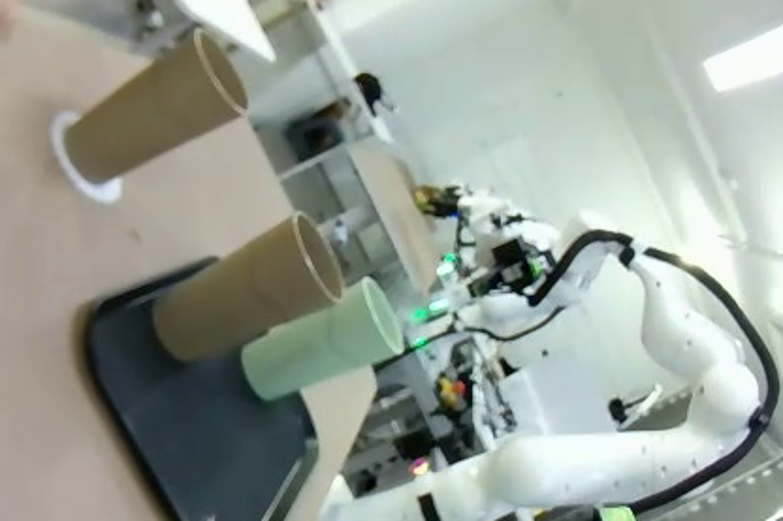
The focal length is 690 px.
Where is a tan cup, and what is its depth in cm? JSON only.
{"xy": [177, 100], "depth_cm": 54.3}
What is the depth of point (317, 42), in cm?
366.6
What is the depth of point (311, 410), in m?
0.87
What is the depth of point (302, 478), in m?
0.72
